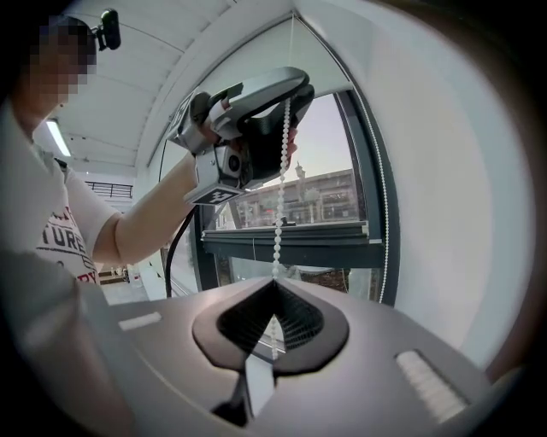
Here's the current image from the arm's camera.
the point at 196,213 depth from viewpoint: 700 millimetres.
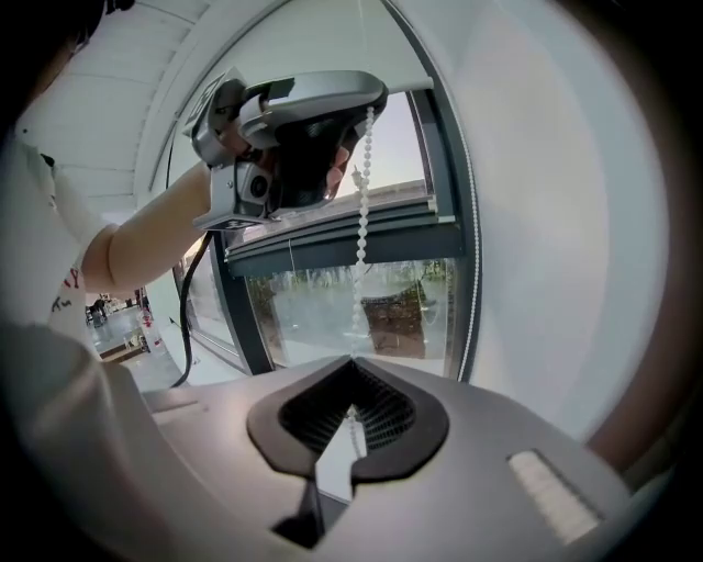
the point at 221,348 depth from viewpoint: 1107 millimetres.
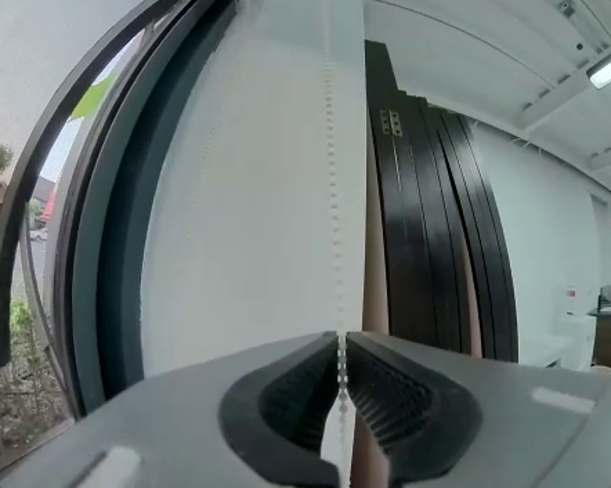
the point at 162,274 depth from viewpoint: 219 millimetres.
